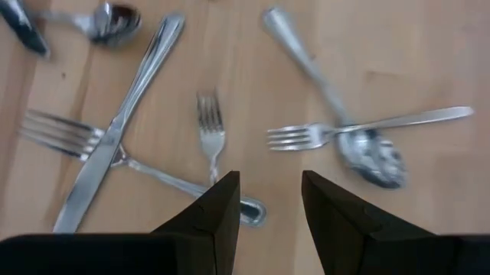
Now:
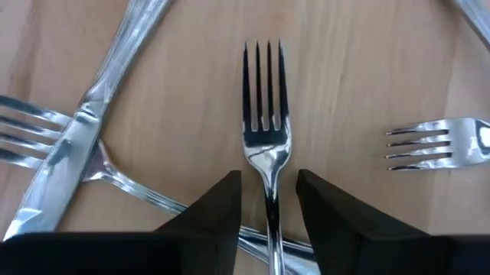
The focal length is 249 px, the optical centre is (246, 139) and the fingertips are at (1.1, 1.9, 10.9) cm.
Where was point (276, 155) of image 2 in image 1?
[216, 147]
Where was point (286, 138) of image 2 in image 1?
[221, 138]
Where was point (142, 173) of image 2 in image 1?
[144, 158]
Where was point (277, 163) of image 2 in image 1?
[217, 151]
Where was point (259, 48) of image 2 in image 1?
[205, 93]
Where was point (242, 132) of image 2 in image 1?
[199, 135]
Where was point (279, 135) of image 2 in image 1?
[217, 136]
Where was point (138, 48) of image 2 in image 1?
[140, 95]
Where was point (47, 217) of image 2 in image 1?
[87, 191]
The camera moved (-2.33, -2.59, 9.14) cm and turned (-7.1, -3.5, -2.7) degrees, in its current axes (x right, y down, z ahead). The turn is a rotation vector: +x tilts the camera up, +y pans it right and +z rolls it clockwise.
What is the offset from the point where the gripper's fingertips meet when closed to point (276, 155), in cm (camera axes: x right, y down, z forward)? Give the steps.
Match in image 1: (216, 147)
Lens distortion: small
Corrected for the turn = (216, 147) rotated by (7.1, 3.5, 2.7) degrees = (232, 115)
Disparity in x = 232 - 276 = -44 px
Pixels from centre = 232 - 246 = -14 px
Depth = (focal length * move right - pixels from centre * move ahead) / disparity = (249 * (-2.33) - (-14) * 9.14) / (-44) = (-580.17 - (-127.96)) / (-44) = -452.21 / (-44) = 10.3 cm
Right of the camera = (x - centre x) * depth / focal length = (276 - 246) * 10.3 / 249 = 1.2 cm
Down from the camera = (y - centre y) * depth / focal length = (155 - 139) * 10.3 / 249 = 0.7 cm
From the fingertips = (right, down, depth) - fingertips = (1.2, 0.7, 10.3) - (1.1, 1.9, 10.9) = (0.1, -1.2, -0.6) cm
Between the fingers? maybe
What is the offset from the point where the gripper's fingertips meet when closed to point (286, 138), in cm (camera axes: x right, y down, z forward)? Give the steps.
Match in image 1: (221, 138)
Lens distortion: small
Corrected for the turn = (221, 138) rotated by (7.1, 3.5, 2.7) degrees = (237, 106)
Disparity in x = 237 - 286 = -49 px
Pixels from centre = 237 - 246 = -9 px
Depth = (focal length * move right - pixels from centre * move ahead) / disparity = (249 * (-2.33) - (-9) * 9.14) / (-49) = (-580.17 - (-82.26)) / (-49) = -497.91 / (-49) = 10.2 cm
Right of the camera = (x - centre x) * depth / focal length = (286 - 246) * 10.2 / 249 = 1.6 cm
Down from the camera = (y - centre y) * depth / focal length = (138 - 139) * 10.2 / 249 = 0.0 cm
From the fingertips = (right, down, depth) - fingertips = (1.6, 0.0, 10.2) - (1.1, 1.9, 10.9) = (0.5, -1.9, -0.7) cm
Between the fingers? no
